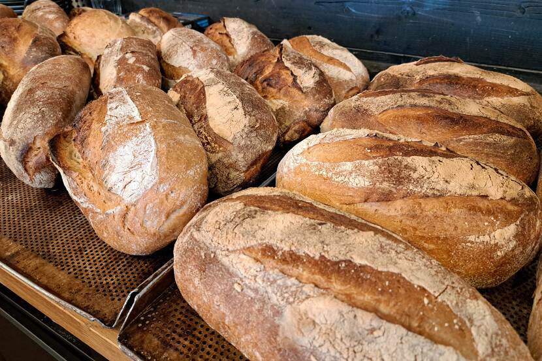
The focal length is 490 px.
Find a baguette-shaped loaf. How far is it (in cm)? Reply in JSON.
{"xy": [328, 287], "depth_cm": 43.1}
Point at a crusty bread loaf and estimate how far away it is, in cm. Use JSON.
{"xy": [441, 126], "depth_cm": 62.5}
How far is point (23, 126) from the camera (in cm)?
65.9
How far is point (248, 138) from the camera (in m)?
0.651
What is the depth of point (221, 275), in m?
0.464
